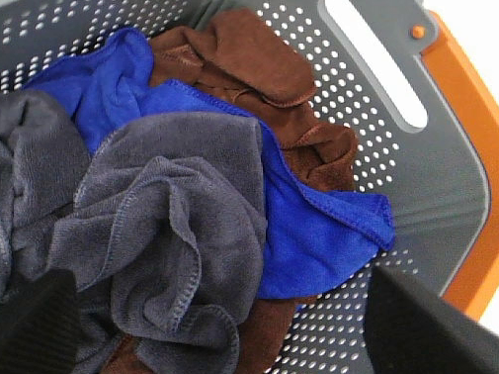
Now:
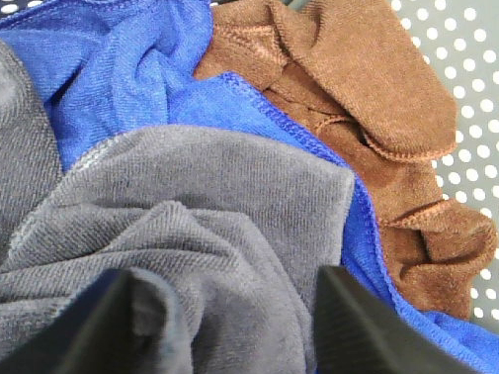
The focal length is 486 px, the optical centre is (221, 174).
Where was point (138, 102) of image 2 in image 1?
[121, 108]
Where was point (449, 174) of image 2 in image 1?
[321, 108]
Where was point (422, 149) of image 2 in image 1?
[296, 96]
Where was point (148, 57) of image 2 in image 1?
[120, 81]
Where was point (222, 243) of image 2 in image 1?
[190, 170]
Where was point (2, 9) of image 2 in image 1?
[29, 74]
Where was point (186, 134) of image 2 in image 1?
[154, 119]
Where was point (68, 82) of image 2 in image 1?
[78, 107]
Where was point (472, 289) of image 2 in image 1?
[354, 174]
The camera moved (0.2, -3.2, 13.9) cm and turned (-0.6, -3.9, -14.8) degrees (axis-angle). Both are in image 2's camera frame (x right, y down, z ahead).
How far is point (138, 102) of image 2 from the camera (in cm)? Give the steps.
Match in image 1: (121, 108)
Lens distortion: small
Without the rotation = (121, 108) rotated by (0.6, 3.9, 14.8) degrees = (175, 85)
Shift in x = 175 − 138 = 37 px
Pixels from centre = 175 − 221 = -46 px
Depth = (focal length × move right − pixels from centre × move ahead) / shift = (486 × 0.2 − (-46) × 13.9) / 37 = (97.2 − (-639.4)) / 37 = 736.6 / 37 = 19.9 cm
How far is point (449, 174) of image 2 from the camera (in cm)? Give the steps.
Match in image 1: (321, 108)
Lens distortion: small
Without the rotation = (321, 108) rotated by (0.6, 3.9, 14.8) degrees = (370, 134)
Shift in x = 370 − 449 = -79 px
Pixels from centre = 370 − 221 = 149 px
Depth = (focal length × move right − pixels from centre × move ahead) / shift = (486 × 0.2 − 149 × 13.9) / (-79) = (97.2 − 2071.1) / (-79) = -1973.9 / (-79) = 25.0 cm
